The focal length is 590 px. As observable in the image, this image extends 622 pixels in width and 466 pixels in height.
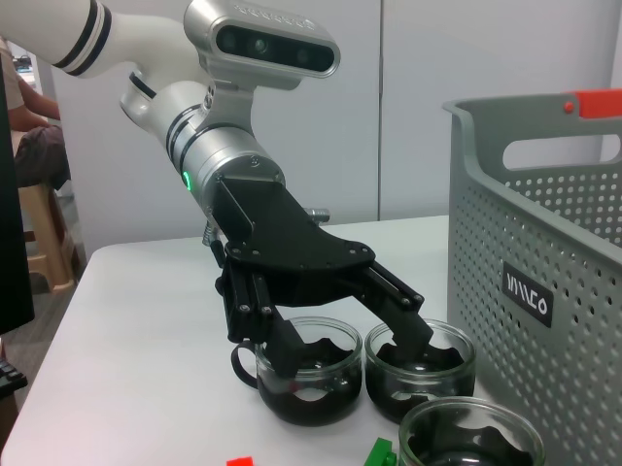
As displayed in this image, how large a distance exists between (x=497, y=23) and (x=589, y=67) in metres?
0.15

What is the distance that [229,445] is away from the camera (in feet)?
1.27

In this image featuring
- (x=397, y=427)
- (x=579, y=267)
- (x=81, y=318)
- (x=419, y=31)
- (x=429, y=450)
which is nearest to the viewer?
(x=579, y=267)

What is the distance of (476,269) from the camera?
42.4 centimetres

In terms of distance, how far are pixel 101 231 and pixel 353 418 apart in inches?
19.29

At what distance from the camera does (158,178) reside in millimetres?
752

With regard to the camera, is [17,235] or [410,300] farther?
[17,235]

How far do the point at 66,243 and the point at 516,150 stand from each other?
1.98m

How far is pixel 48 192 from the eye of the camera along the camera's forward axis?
87.12 inches

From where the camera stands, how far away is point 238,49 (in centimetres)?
35.8

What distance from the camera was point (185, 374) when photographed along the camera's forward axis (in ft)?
1.53

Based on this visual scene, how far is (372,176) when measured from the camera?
78.8 cm

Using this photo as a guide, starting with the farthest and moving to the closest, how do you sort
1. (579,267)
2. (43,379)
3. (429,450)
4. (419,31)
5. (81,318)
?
1. (419,31)
2. (81,318)
3. (43,379)
4. (429,450)
5. (579,267)

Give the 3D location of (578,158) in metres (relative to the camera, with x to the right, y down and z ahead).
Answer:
(0.364, -0.109, 0.827)

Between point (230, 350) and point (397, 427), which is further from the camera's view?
point (230, 350)

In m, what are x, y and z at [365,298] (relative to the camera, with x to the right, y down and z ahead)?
(0.030, 0.037, 0.355)

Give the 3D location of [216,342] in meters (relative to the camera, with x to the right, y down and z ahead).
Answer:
(-0.087, 0.091, 0.508)

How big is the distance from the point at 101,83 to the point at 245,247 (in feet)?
1.53

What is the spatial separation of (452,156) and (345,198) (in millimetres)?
345

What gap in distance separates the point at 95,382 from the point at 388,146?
0.47 meters

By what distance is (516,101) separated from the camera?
1.609ft

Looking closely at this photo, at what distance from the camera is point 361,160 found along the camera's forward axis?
30.65 inches

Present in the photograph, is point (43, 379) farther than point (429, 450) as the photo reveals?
Yes
